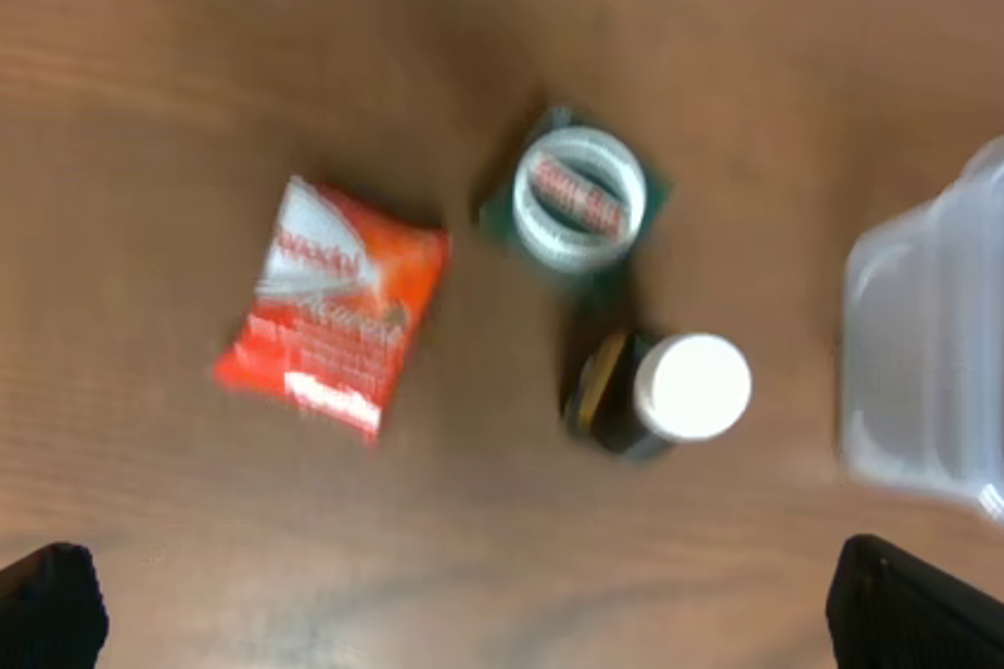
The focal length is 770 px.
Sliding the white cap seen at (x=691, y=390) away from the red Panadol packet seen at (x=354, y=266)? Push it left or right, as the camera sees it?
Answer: Right.
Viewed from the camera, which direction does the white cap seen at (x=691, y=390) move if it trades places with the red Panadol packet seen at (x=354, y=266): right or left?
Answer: Left.
